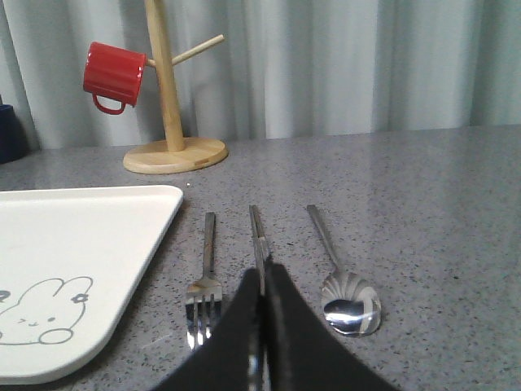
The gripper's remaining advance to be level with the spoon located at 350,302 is 112 mm.
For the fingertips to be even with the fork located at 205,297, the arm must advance 115 mm.
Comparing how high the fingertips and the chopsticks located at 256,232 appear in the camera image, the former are lower.
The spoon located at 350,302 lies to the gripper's right.
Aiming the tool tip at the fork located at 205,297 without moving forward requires 37 mm to the left and 84 mm down.
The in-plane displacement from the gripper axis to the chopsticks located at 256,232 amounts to 6 mm to the left and 94 mm down.
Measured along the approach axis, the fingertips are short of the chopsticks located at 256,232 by 223 mm.
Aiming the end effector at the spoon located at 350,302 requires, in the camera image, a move down.
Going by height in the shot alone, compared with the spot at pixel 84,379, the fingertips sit higher.
